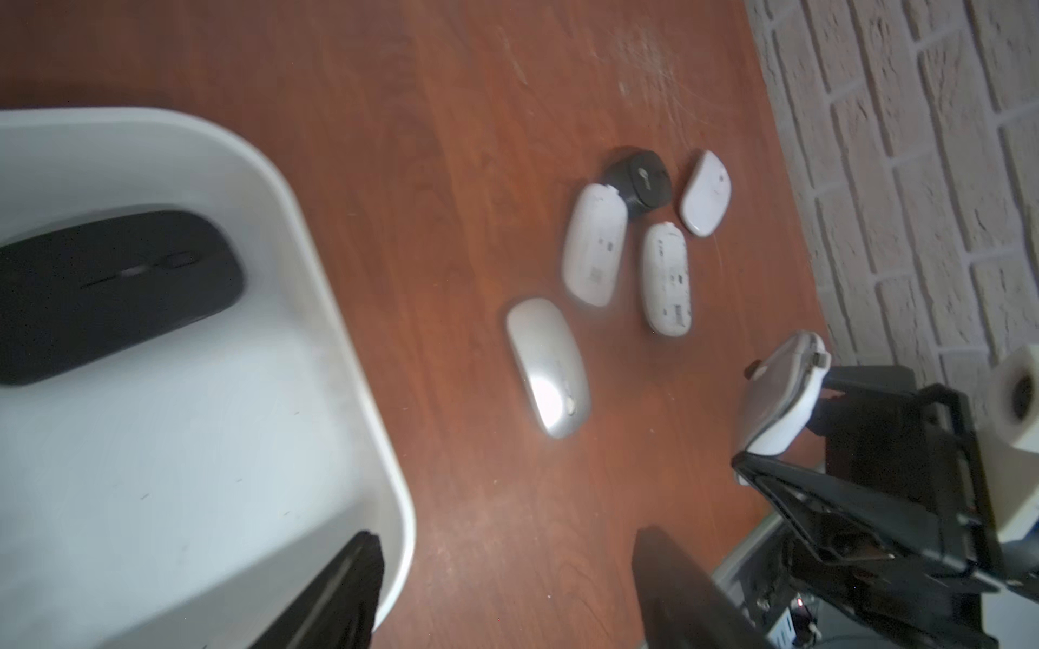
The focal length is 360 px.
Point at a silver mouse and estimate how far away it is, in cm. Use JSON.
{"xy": [546, 352], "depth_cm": 29.6}
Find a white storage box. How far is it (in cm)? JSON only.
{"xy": [200, 461], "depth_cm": 19.5}
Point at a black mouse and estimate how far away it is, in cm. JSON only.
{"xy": [110, 282], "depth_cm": 17.2}
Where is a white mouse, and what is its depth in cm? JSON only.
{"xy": [709, 192], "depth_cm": 43.2}
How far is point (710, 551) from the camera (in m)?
0.393
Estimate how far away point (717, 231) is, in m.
0.472
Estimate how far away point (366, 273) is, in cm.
25.5
